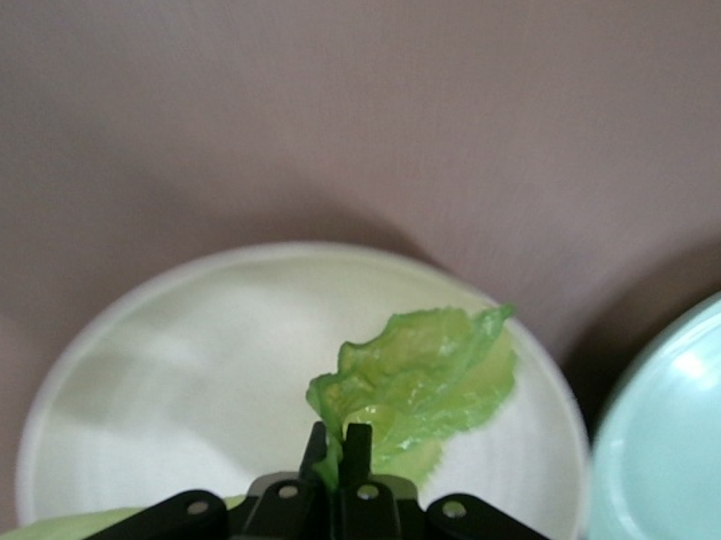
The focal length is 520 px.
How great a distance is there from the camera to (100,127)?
0.643 ft

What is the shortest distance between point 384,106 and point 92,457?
0.183m

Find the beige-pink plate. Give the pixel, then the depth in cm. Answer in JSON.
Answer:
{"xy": [182, 378], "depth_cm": 21.2}

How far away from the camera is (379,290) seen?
0.200 meters

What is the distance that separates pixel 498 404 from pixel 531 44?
0.436 feet

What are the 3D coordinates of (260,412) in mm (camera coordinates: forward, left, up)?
(220, 43, -61)

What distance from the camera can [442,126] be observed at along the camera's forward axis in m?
0.200

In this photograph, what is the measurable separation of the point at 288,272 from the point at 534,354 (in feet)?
0.328

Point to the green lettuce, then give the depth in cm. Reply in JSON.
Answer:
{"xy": [430, 378], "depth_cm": 14.7}

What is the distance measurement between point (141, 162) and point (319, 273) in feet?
0.264

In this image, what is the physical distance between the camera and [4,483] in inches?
9.19

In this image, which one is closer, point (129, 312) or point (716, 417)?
point (129, 312)

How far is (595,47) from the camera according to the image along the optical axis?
0.637ft

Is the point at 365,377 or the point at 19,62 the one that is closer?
the point at 365,377

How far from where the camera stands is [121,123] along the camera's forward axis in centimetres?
19.6

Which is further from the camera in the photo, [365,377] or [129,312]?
[129,312]

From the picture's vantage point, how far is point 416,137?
0.201 m

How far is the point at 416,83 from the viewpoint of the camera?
0.196 m

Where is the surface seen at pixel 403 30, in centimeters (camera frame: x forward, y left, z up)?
(19.1, -1.6, 8.8)
